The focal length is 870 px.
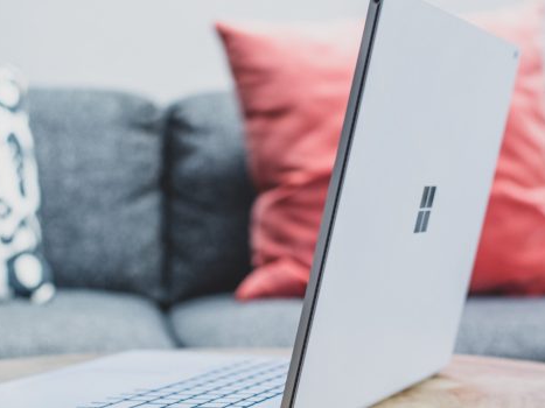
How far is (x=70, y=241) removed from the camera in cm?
168

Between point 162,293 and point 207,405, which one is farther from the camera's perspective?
point 162,293

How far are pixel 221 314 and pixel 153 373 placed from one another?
656 mm

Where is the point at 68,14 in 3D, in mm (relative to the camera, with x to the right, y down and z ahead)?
(-472, -438, 1988)

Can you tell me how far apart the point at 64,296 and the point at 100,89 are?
47 centimetres

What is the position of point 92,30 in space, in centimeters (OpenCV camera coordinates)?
(-42, -40, 200)

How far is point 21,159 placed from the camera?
1522 millimetres

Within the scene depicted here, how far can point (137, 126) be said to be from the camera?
178 centimetres

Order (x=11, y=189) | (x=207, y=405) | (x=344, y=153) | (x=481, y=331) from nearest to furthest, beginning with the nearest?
1. (x=344, y=153)
2. (x=207, y=405)
3. (x=481, y=331)
4. (x=11, y=189)

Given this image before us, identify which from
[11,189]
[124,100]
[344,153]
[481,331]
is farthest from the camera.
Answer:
[124,100]

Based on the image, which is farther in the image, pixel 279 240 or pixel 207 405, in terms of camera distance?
pixel 279 240

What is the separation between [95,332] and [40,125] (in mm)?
615

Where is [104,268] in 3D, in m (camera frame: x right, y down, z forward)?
(-0.33, 0.13, 1.69)

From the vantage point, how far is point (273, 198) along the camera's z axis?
1.54 m

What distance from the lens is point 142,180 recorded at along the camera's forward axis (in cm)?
175

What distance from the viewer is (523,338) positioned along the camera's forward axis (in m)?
1.21

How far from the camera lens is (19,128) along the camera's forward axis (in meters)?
1.54

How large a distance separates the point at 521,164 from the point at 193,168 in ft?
2.07

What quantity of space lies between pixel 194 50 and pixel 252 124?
0.54 metres

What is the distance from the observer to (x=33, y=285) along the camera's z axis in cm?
145

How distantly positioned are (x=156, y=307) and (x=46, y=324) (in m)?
0.46

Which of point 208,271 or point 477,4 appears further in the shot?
point 477,4

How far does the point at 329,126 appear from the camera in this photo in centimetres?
151
